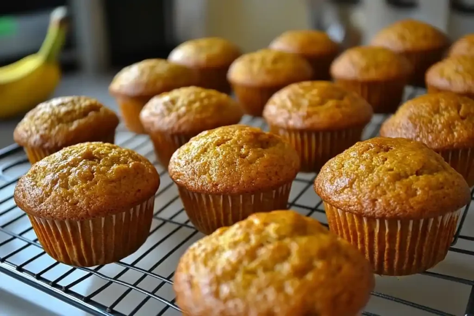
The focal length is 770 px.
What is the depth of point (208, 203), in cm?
39.3
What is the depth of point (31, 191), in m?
0.37
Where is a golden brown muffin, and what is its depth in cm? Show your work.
Position in the image: (394, 202)
Endpoints: (327, 163), (452, 238)
Apparent size = sqrt((452 - 327)**2 + (238 - 163)**2) = 146 px
True size ~ 6.8 cm
Depth = focal length * true size / apparent size = 770 * 6.8 / 146 = 35.9 cm
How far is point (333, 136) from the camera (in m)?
0.46
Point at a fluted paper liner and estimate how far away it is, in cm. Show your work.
Position in the image: (396, 239)
Endpoints: (330, 229), (449, 246)
Apparent size = sqrt((449 - 330)**2 + (246 - 229)**2) = 120 px
True size ~ 5.7 cm
Depth = focal length * true size / apparent size = 770 * 5.7 / 120 = 36.6 cm
